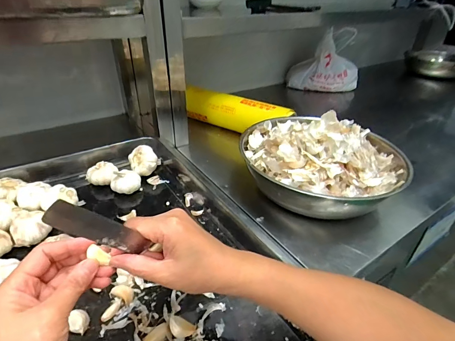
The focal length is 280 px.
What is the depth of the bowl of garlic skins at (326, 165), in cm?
56.0
